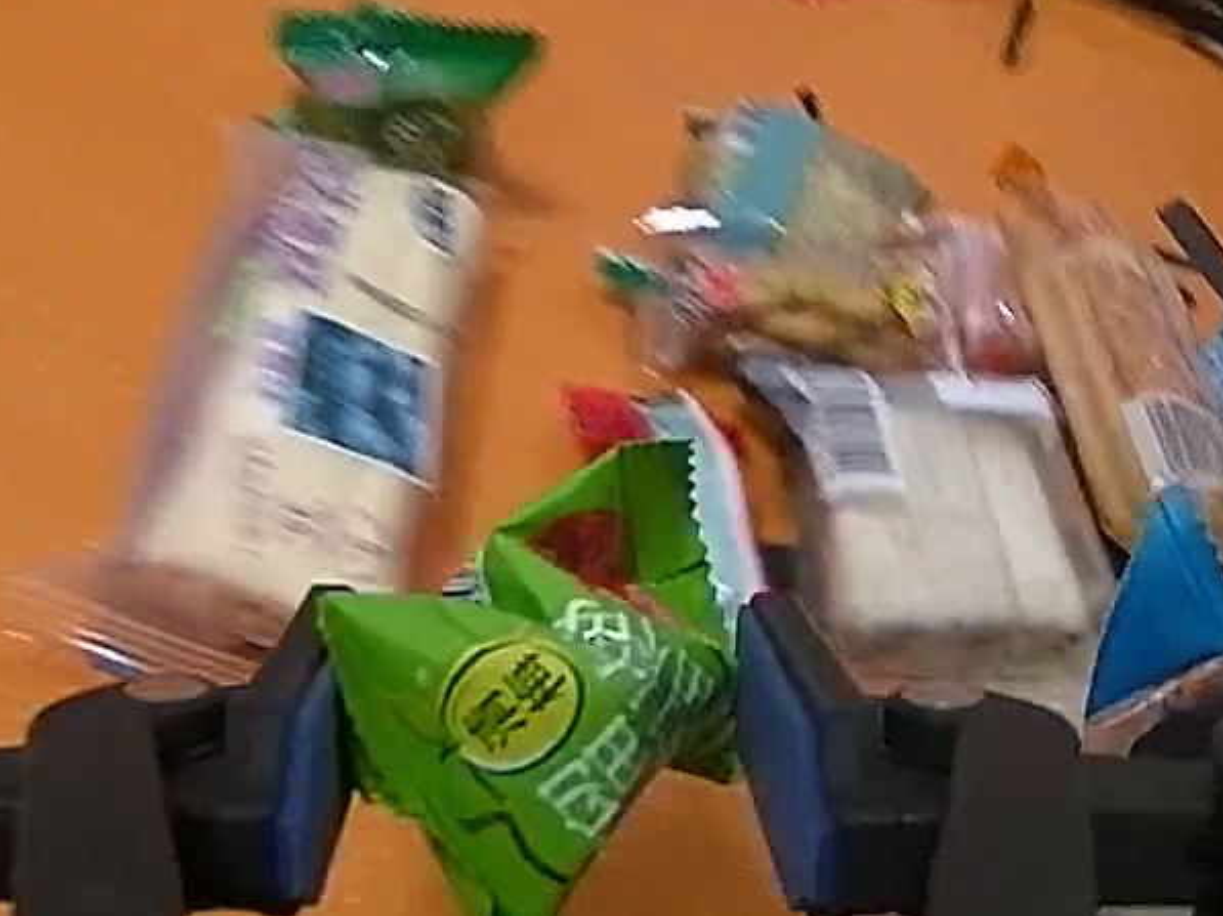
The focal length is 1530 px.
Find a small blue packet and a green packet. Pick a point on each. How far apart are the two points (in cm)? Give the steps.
Small blue packet: pixel (1183, 611), depth ≈ 17.5 cm
Green packet: pixel (511, 712), depth ≈ 12.9 cm
Offset in the image plane ≈ 8.2 cm
Depth offset = 17.5 − 12.9 = 4.6 cm
Total distance = √(offset in the image plane² + depth offset²) = √(8.2² + 4.6²) = 9.4 cm
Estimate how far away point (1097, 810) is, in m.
0.093
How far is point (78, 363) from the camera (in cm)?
27.6
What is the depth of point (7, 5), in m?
0.366
